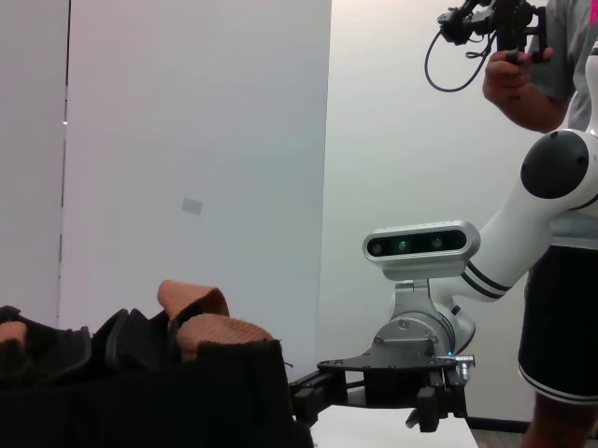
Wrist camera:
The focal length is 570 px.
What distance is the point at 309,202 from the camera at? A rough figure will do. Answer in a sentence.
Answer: The camera is separated from the point at 309,202 by 0.9 m.
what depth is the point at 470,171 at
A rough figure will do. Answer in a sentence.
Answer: The depth at the point at 470,171 is 2.4 m.
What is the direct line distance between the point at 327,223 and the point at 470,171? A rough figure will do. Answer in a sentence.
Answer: Measured point to point, the point at 327,223 and the point at 470,171 are 0.6 m apart.
